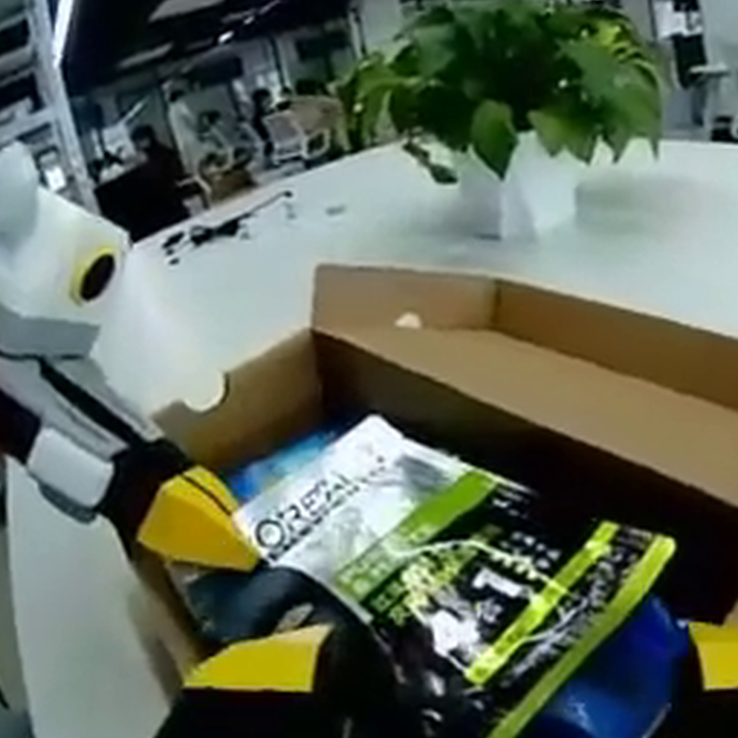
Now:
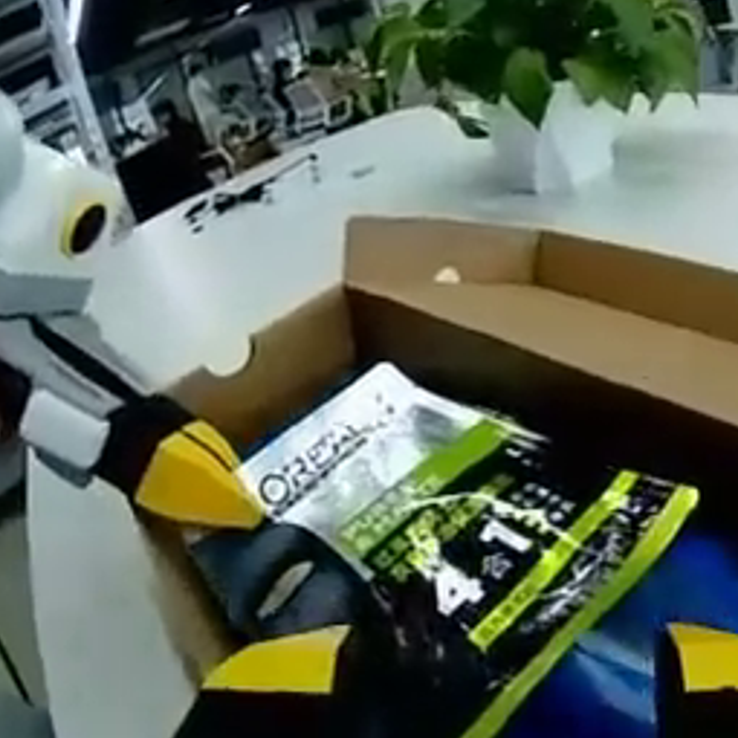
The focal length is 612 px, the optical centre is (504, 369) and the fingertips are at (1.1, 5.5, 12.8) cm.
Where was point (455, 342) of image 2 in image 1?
[409, 386]
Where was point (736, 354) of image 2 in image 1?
[666, 397]
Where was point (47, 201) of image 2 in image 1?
[59, 248]
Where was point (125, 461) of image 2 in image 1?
[128, 501]
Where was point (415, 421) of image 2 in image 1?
[405, 471]
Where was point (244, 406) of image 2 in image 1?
[218, 440]
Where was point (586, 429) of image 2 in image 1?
[517, 468]
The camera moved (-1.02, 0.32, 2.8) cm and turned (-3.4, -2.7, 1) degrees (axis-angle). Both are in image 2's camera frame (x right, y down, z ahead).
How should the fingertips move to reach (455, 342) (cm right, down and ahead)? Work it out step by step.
Match in image 1: (409, 386)
Lens distortion: small
Corrected for the turn = (409, 386) rotated by (3.4, 2.7, -1) degrees = (438, 351)
Shift in x = 438 - 455 = -17 px
Pixels from centre = 438 - 504 = -66 px
Depth = (focal length × move right - pixels from centre × move ahead) / shift = (612 × (-1.02) - (-66) × 2.8) / (-17) = (-624.24 - (-184.8)) / (-17) = -439.44 / (-17) = 25.8 cm
Right of the camera = (x - centre x) × depth / focal length = (455 - 504) × 25.8 / 612 = -2.1 cm
Down from the camera = (y - centre y) × depth / focal length = (342 - 369) × 25.8 / 612 = -1.1 cm
From the fingertips = (right, down, depth) - fingertips = (-2.1, -1.1, 25.8) - (1.1, 5.5, 12.8) = (-3.2, -6.6, 13.0) cm
Between the fingers? no
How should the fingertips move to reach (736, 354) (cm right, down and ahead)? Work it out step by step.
Match in image 1: (666, 397)
Lens distortion: too large to triangulate
Depth ≈ 29.5 cm
Right of the camera ≈ 11.8 cm
Down from the camera ≈ -0.7 cm
From the fingertips = (right, down, depth) - fingertips = (11.8, -0.7, 29.5) - (1.1, 5.5, 12.8) = (10.7, -6.2, 16.7) cm
Between the fingers? no
